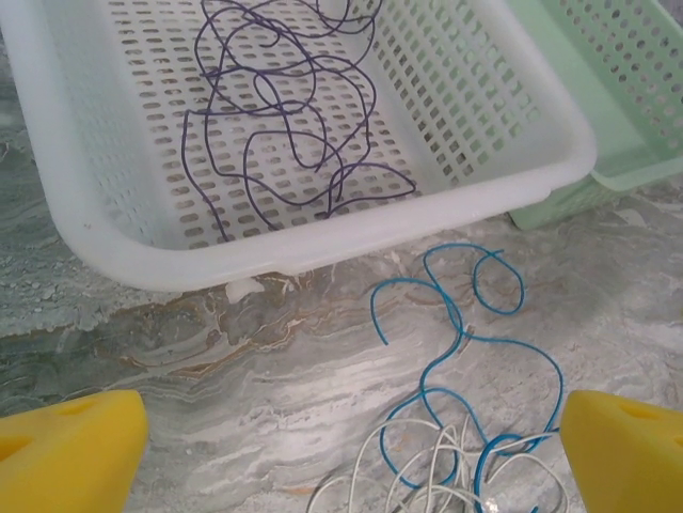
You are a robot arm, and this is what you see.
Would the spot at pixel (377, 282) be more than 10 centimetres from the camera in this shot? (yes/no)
Yes
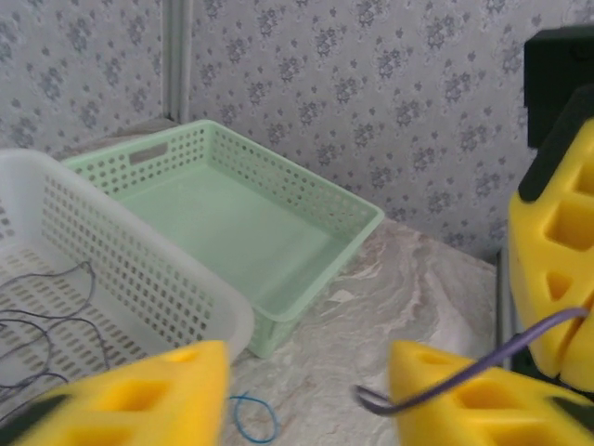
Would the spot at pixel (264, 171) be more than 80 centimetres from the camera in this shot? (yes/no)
No
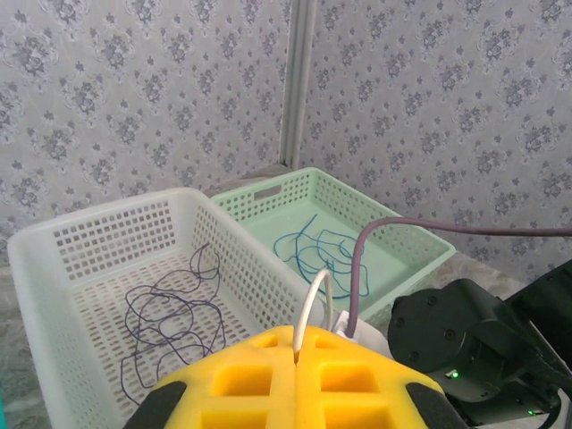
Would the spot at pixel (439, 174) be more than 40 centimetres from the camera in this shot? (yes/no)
Yes
